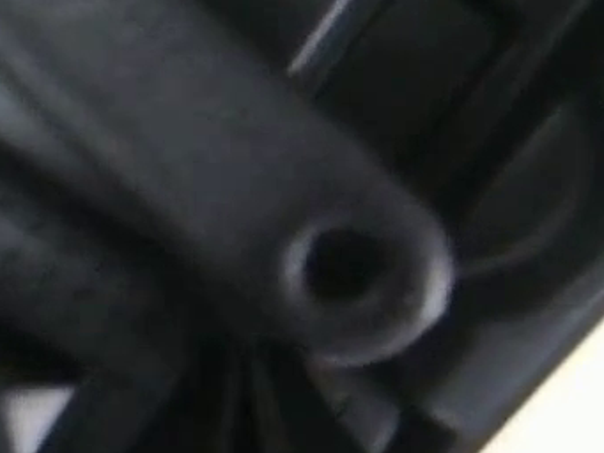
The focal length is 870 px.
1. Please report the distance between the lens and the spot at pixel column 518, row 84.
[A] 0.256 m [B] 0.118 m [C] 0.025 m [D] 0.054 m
B
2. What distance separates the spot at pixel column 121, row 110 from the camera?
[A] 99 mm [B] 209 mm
A
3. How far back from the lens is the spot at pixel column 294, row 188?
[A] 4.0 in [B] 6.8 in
A
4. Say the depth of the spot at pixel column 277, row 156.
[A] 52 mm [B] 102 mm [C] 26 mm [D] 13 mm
B
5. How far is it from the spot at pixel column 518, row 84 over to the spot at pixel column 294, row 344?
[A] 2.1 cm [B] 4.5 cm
B
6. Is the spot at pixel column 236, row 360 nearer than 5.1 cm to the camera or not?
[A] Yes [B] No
B
